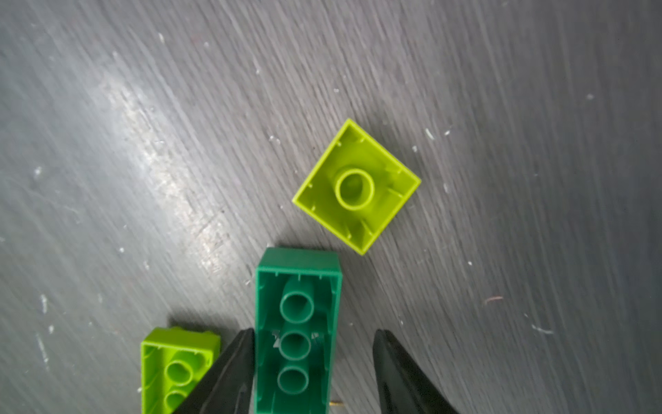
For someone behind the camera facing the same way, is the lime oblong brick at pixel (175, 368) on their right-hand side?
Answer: no
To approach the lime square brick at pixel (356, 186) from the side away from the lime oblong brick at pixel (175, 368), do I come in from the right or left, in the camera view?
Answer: right
